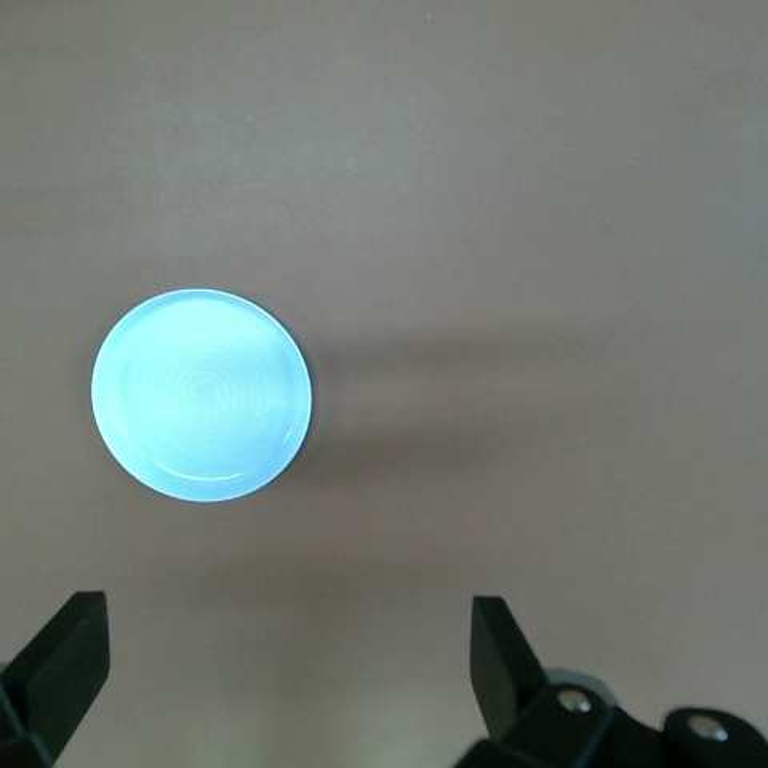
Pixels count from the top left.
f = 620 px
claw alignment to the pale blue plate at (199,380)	left by 4.1 inches, then up by 0.9 inches
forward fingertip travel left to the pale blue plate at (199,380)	14.8 inches
